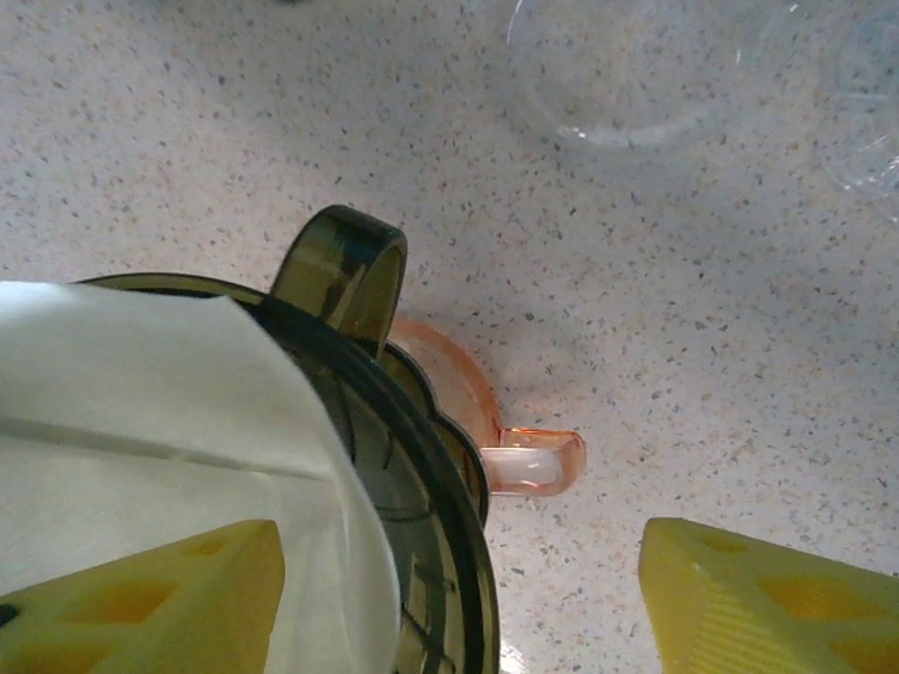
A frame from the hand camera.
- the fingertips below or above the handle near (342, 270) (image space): below
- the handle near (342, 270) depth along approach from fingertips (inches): 0.7
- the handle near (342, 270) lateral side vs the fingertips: left
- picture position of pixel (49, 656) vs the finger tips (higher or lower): lower
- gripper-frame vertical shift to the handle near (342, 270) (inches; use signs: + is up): 1.7
